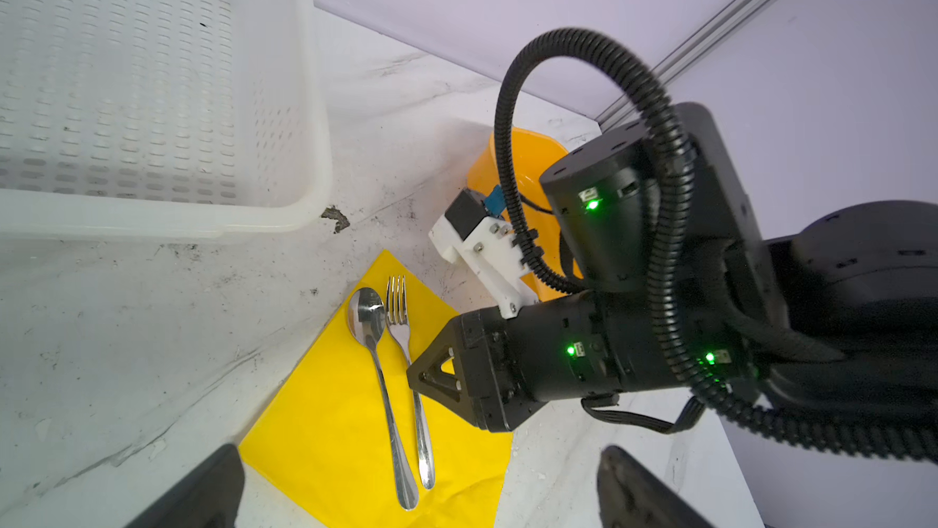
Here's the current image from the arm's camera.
Prompt: How far is the silver spoon @ (365,312) from the end of the gripper fingers?
Response: roughly 21.2 cm

